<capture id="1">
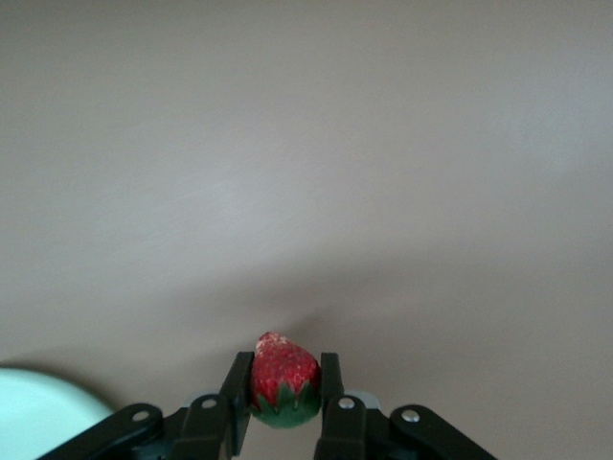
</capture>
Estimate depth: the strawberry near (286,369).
About 14.1 cm.
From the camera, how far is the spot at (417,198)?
The camera is 28.5 cm from the spot at (417,198).
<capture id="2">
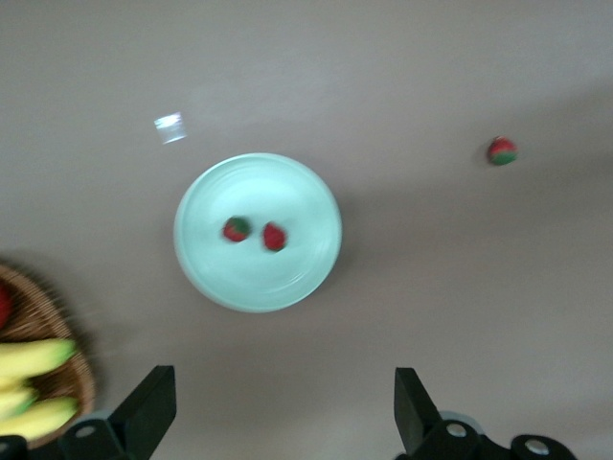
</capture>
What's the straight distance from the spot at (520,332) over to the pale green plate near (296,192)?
Best guess: 39.4 cm.
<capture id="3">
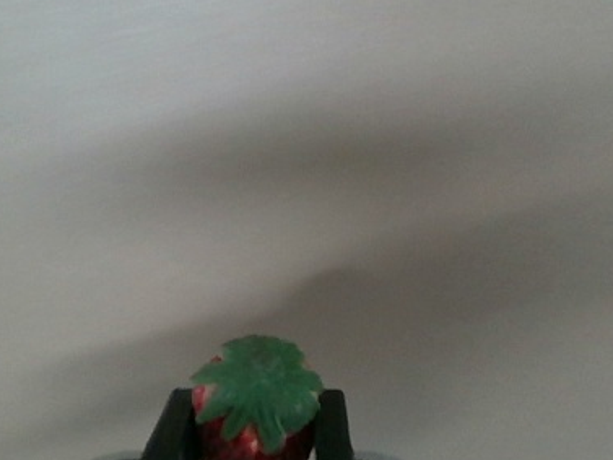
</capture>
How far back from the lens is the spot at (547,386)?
That's 23.6 cm.
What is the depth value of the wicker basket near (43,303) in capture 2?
It's roughly 43.6 cm from the lens.
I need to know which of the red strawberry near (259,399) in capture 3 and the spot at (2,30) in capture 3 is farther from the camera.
I think the spot at (2,30) in capture 3.
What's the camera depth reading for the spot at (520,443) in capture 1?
It's about 29.3 cm away.
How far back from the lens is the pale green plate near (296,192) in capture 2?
The pale green plate near (296,192) in capture 2 sits about 46.4 cm away.
